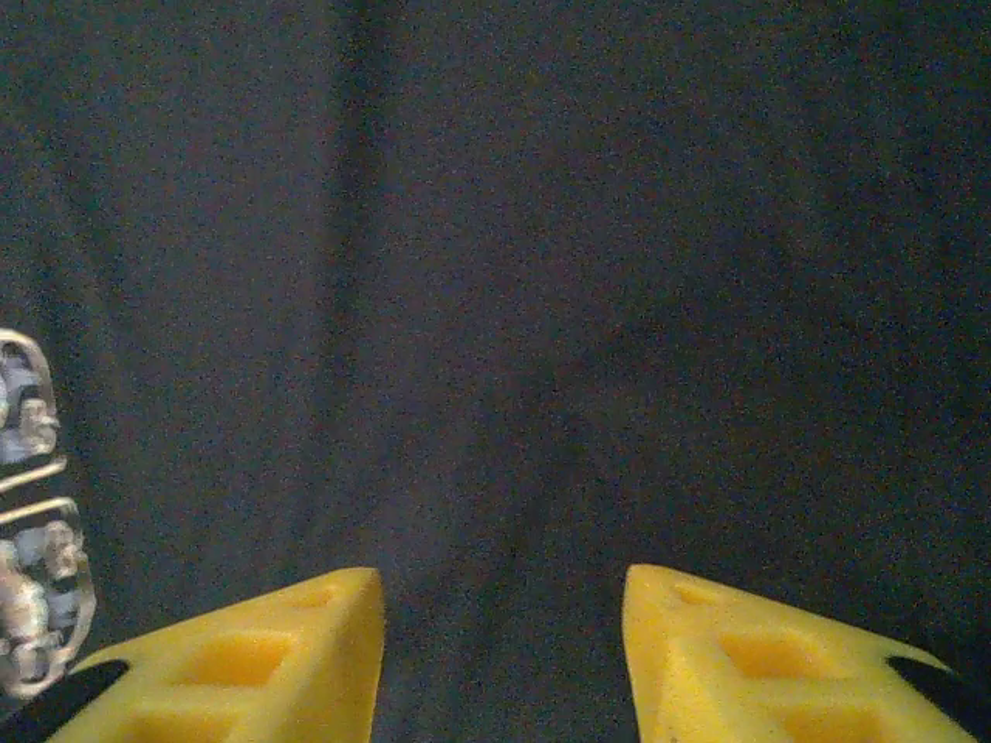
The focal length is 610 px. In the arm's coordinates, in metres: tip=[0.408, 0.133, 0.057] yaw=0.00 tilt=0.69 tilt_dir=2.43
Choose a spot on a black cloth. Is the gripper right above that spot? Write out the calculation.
Black cloth: pixel (500, 305)
Going straight down, the gripper lands at: (590, 538)
Error right in the picture ≈ -0.019 m
Error up in the picture ≈ 0.047 m
Picture right, in the arm's axes = (cos(yaw), sin(yaw)) = (cos(0.00), sin(0.00)) = (1.000, 0.000)
Picture up, in the arm's axes = (-sin(yaw), cos(yaw)) = (0.000, 1.000)
Move = error right × picture right + error up × picture up = -0.019 × (1.000, 0.000) + 0.047 × (0.000, 1.000) = (-0.019, 0.047) m
New position = tip + move = (0.408, 0.133) + (-0.019, 0.047) = (0.389, 0.180) m
Length of the move = √((-0.019)² + 0.047²) = 0.051 m
Lined up (within 0.02 m)? 0.051 ≥ 0.02, so no
